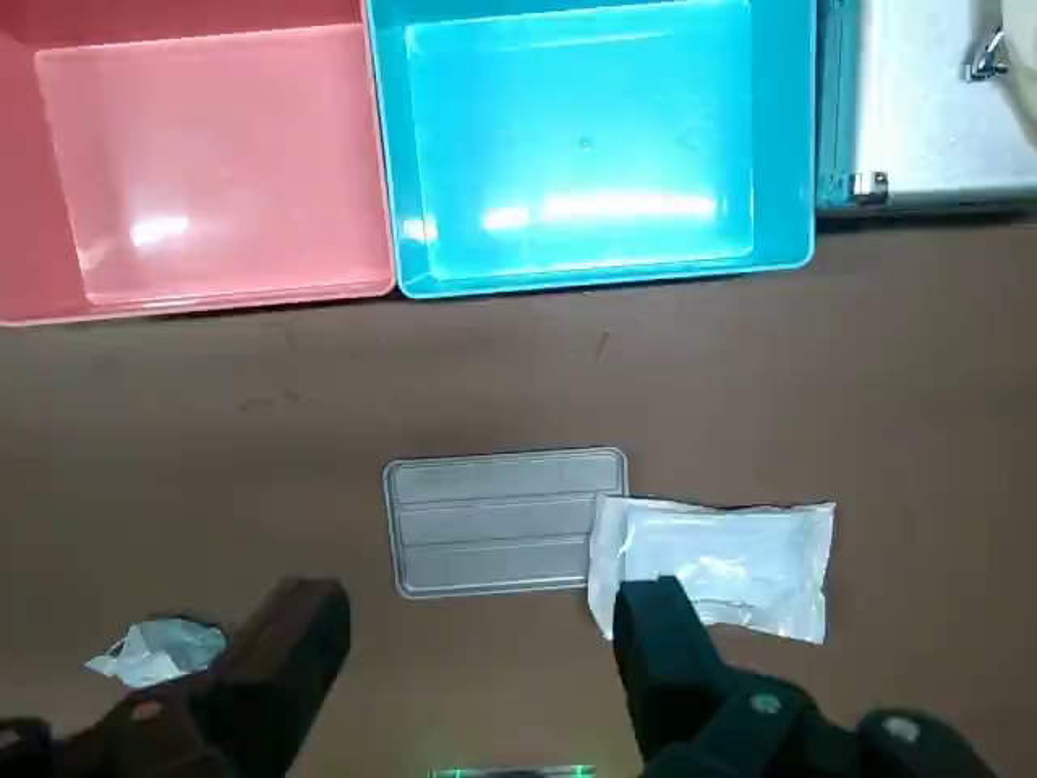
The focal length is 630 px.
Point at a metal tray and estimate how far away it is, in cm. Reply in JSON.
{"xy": [480, 525], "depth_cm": 62.6}
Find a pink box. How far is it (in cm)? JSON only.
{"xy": [192, 153], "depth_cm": 55.6}
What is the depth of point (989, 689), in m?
0.670
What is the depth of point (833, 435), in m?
0.612
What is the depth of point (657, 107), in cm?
55.2
